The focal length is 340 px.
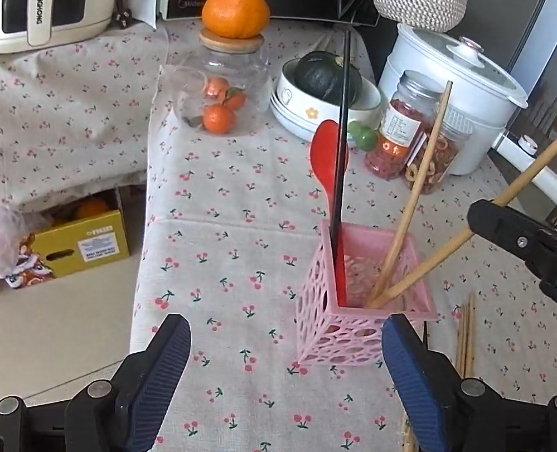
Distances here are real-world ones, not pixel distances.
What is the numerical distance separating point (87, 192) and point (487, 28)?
0.880 metres

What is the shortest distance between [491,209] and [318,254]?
0.129 meters

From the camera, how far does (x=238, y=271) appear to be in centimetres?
31.2

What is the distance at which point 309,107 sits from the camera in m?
0.419

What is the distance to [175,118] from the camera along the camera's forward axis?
449 millimetres

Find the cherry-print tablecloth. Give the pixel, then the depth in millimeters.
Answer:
[242,245], 333 millimeters

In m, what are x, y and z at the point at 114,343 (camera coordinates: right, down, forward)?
(-0.290, 0.204, 0.527)

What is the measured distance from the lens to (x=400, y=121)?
394 millimetres

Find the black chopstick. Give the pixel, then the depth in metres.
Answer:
[342,134], 0.212 metres

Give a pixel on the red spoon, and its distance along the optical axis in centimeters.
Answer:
(326, 159), 22.5 centimeters

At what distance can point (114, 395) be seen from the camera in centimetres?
7.1

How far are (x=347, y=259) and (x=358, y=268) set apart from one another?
0.68 inches

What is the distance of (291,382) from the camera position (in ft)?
0.837

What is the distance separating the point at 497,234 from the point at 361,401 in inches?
7.14

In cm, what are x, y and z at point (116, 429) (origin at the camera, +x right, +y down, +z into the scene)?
(-3.8, 4.7, 6.3)

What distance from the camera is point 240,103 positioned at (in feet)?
1.580

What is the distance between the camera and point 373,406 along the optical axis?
0.251m

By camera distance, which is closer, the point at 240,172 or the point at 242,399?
the point at 242,399

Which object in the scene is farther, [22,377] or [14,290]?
[14,290]

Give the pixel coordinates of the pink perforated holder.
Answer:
(357,295)

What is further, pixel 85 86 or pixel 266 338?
pixel 85 86
